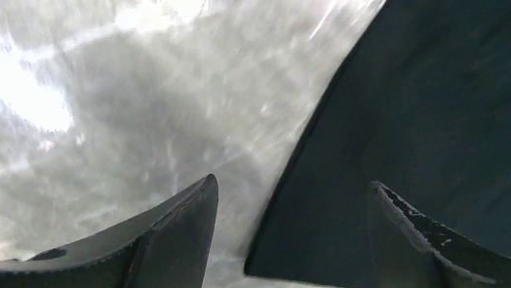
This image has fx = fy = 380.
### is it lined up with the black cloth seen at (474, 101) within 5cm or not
No

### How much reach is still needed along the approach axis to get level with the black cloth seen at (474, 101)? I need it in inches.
Around 3.4in

